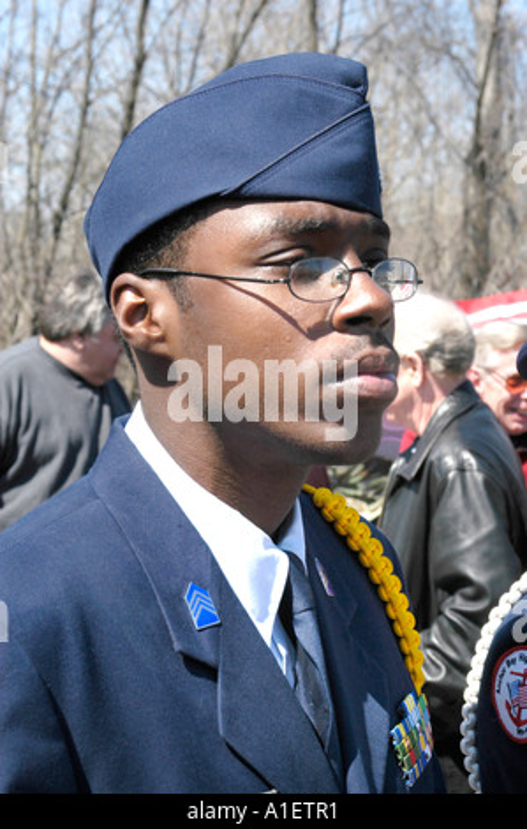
How long is it, the eyeglasses at pixel (321, 277)?
A) 17.2 cm B) 68.2 cm C) 34.3 cm D) 8.7 cm
=> A
Camera-to-jacket lapel at pixel (215, 644) range?
A) 87.2 cm B) 49.6 cm C) 16.0 cm D) 28.2 cm
=> A
Is the glasses lens at pixel (319, 279) nearer to the camera than the yellow shoulder cord, or the other way round?
A) the glasses lens B) the yellow shoulder cord
=> A
